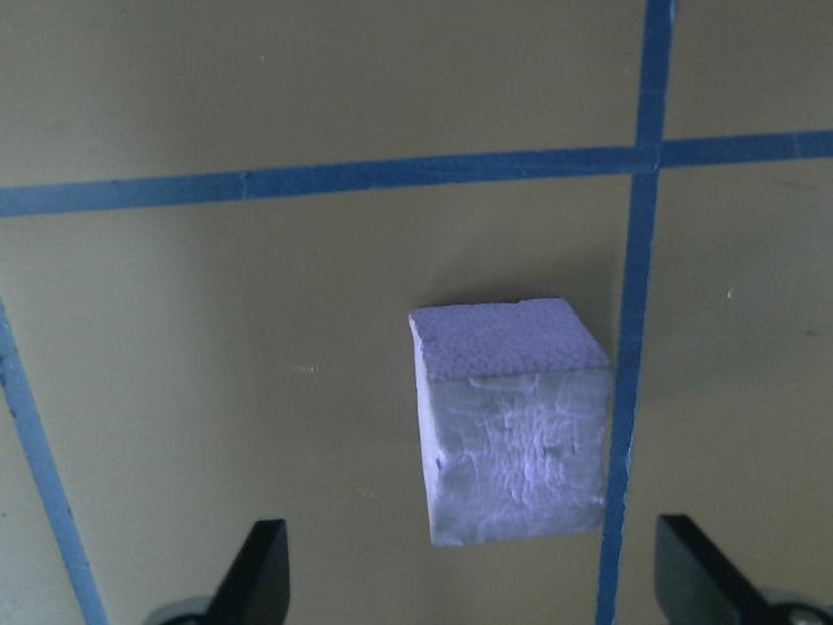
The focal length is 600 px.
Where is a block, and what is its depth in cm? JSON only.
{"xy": [513, 376], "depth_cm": 17.8}
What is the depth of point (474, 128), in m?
0.210
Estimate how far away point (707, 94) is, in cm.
21.0
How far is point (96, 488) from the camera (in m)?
0.250
